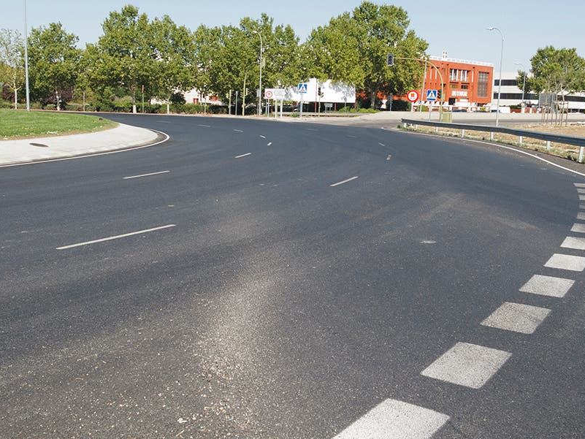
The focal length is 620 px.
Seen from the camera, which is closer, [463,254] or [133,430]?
[133,430]

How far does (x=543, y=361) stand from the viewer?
457 centimetres

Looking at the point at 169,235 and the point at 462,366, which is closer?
the point at 462,366

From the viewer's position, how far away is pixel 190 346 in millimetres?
4734

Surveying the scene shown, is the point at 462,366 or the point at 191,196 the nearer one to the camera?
the point at 462,366

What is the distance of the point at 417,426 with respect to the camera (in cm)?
360

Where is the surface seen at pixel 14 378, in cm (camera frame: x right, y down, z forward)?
(-184, 105, 411)

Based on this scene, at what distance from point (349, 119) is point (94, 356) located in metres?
73.1

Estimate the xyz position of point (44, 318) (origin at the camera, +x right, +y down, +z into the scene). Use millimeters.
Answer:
(-2100, 840, 5244)

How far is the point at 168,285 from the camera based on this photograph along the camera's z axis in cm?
628

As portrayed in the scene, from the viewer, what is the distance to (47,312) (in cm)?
538

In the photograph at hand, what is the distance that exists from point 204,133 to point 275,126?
1442 centimetres

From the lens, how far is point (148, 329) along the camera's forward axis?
5.06 metres

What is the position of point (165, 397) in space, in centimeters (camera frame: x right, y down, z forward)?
(-80, 112, 390)

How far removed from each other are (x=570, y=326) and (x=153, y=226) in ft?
19.6

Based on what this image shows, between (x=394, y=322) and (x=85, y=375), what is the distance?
2.54m

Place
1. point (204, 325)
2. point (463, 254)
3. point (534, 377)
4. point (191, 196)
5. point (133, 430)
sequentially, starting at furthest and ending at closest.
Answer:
point (191, 196) > point (463, 254) > point (204, 325) > point (534, 377) > point (133, 430)

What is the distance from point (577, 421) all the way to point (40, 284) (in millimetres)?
4944

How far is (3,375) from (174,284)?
231cm

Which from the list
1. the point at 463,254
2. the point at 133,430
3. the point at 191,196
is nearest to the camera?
the point at 133,430

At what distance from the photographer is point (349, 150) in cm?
2506

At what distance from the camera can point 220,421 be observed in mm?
3638

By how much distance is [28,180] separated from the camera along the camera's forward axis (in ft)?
47.1
